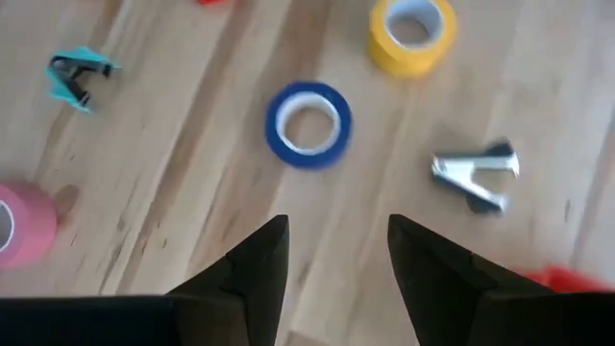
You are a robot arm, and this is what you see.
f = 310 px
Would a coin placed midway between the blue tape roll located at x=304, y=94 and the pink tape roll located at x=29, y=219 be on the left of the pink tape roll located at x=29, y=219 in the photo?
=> No
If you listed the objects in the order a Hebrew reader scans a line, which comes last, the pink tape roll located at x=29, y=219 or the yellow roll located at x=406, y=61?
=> The pink tape roll
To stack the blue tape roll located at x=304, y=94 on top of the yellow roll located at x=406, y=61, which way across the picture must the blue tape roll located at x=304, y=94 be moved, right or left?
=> Right
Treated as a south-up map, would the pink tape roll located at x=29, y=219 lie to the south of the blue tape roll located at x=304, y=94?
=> No
